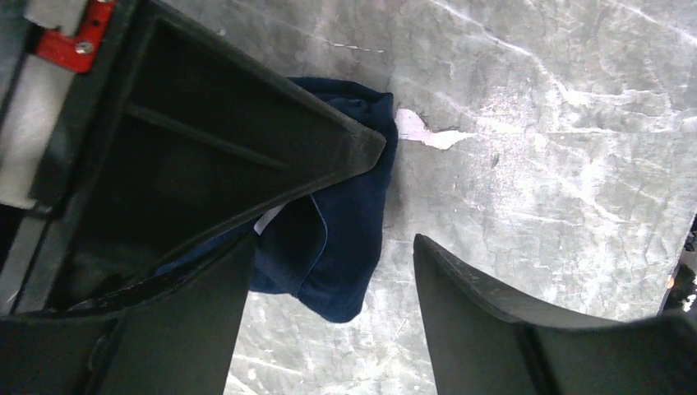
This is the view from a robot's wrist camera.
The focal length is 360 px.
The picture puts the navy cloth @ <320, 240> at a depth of 14.1 cm.
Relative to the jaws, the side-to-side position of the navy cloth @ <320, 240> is 0.4 cm to the left.
